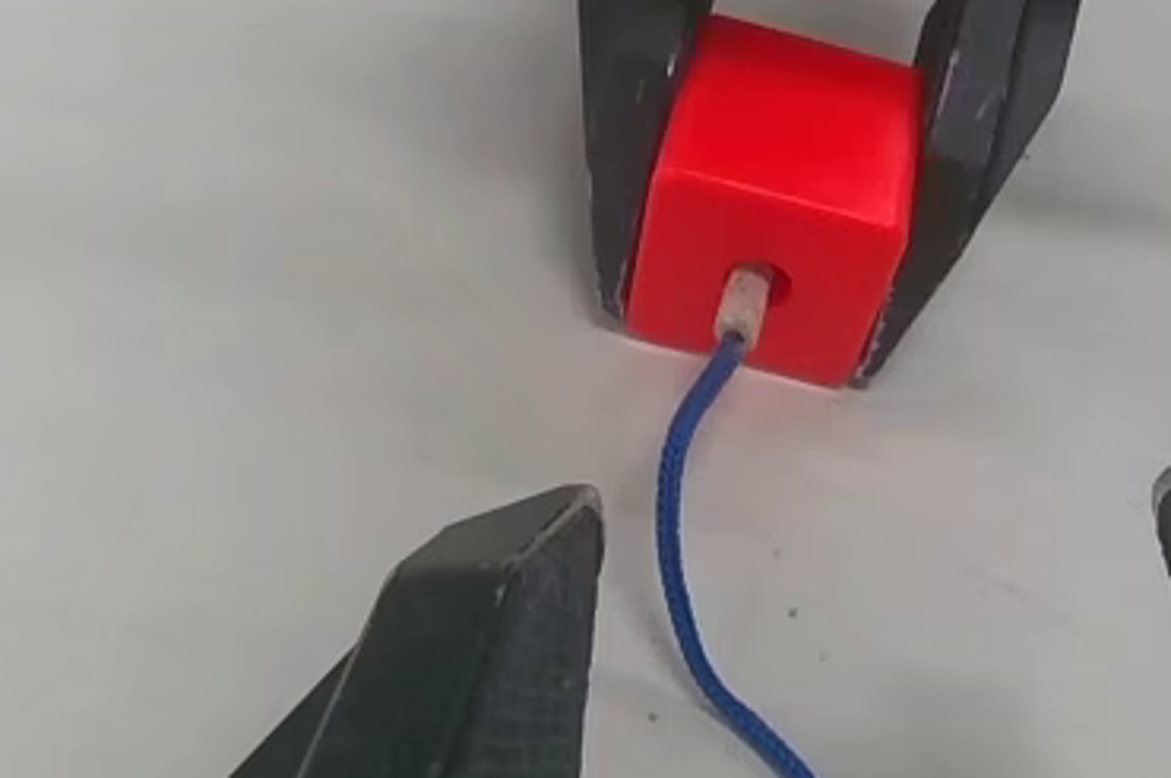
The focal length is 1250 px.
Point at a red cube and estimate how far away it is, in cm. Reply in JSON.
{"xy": [789, 153], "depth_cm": 14.3}
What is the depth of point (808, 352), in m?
0.154
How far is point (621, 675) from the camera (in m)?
0.128
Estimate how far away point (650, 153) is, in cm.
14.6
